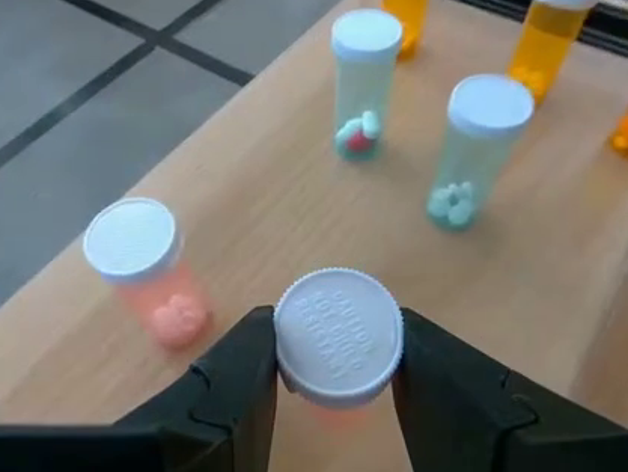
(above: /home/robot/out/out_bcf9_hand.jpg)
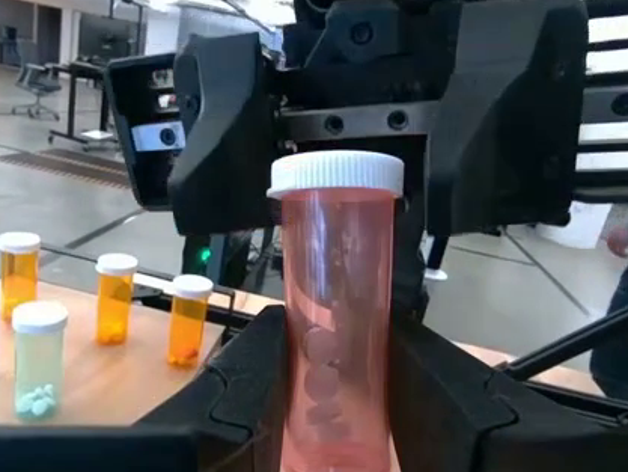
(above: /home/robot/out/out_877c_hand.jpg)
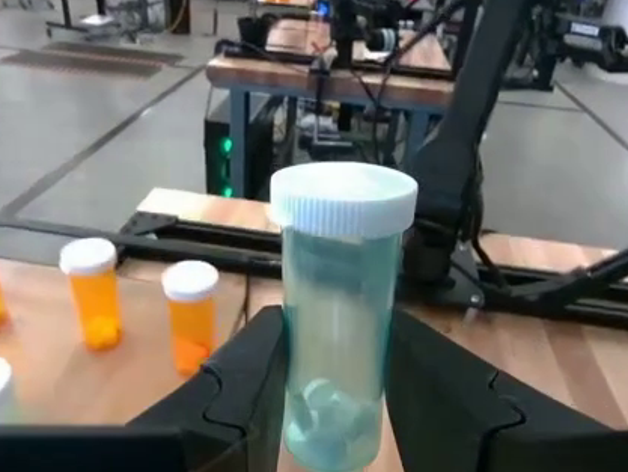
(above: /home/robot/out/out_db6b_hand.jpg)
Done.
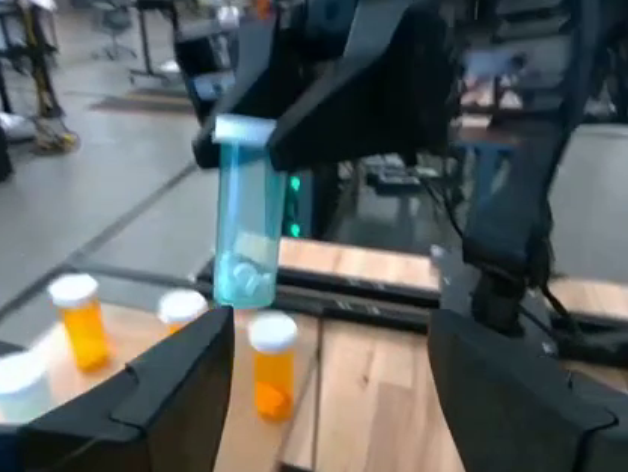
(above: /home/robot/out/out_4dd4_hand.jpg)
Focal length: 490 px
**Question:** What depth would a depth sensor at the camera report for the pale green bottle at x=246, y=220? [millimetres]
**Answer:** about 159 millimeters

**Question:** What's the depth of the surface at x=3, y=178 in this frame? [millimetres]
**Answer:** about 3123 millimeters

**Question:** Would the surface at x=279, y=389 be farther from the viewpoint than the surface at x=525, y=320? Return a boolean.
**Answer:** false

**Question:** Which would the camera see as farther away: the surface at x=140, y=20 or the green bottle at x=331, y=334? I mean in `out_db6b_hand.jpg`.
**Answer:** the surface at x=140, y=20

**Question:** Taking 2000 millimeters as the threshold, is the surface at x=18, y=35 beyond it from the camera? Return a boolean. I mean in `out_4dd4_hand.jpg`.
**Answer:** true

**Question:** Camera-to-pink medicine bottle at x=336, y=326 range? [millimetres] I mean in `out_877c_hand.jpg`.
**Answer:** about 94 millimeters

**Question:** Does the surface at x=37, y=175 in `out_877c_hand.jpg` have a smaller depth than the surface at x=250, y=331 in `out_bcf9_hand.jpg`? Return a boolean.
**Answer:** false

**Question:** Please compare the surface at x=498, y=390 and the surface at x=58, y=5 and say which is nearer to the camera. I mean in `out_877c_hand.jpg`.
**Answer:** the surface at x=498, y=390

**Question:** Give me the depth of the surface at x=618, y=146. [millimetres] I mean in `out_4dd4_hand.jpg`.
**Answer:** about 3977 millimeters

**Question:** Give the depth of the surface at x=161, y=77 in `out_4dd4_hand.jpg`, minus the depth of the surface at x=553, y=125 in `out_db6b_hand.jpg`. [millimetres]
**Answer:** 1615 millimeters

